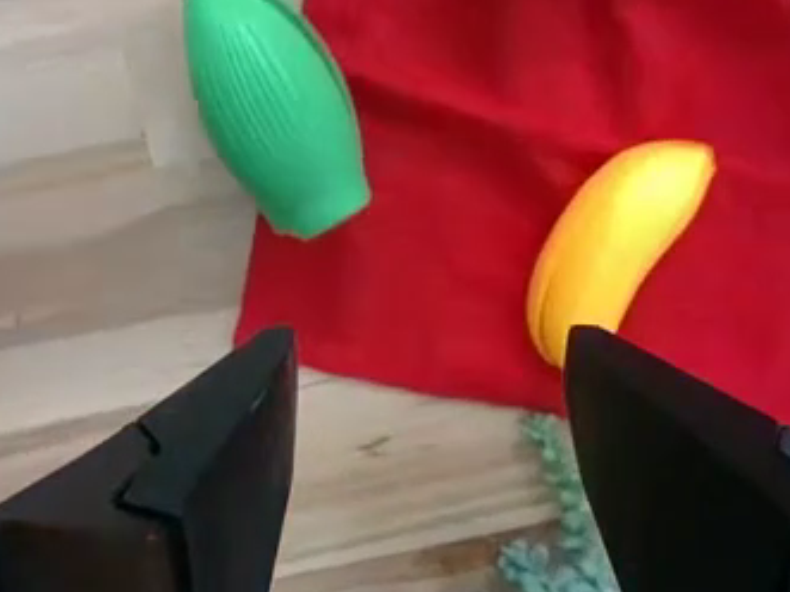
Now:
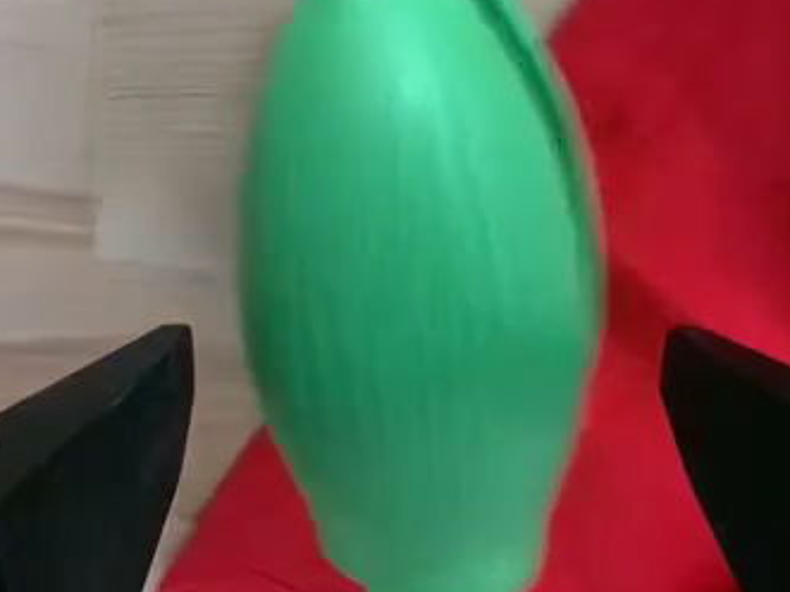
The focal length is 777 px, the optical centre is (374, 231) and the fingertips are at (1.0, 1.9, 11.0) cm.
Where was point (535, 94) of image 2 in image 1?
[293, 22]
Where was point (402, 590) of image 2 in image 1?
[302, 214]
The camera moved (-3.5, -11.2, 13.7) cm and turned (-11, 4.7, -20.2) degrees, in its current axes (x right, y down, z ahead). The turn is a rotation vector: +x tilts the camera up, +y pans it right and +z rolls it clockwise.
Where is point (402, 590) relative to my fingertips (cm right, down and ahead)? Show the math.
Match in image 1: (302, 214)
Lens distortion: small
With the camera's turn undone = (302, 214) rotated by (11, -4.7, 20.2) degrees = (273, 28)
Disparity in y = 28 - 590 = -562 px
Pixels from centre = 28 - 231 = -203 px
Depth = (focal length × move down - pixels from centre × move ahead) / disparity = (777 × (-11.2) - (-203) × 13.7) / (-562) = (-8702.4 - (-2781.1)) / (-562) = -5921.3 / (-562) = 10.5 cm
Right of the camera = (x - centre x) × depth / focal length = (402 - 374) × 10.5 / 777 = 0.4 cm
Down from the camera = (y - centre y) × depth / focal length = (590 - 231) × 10.5 / 777 = 4.9 cm
Offset = (right, down, depth) - fingertips = (0.4, 4.9, 10.5) - (1.0, 1.9, 11.0) = (-0.6, 3.0, -0.5) cm
Would closing now pinch that exact spot? no
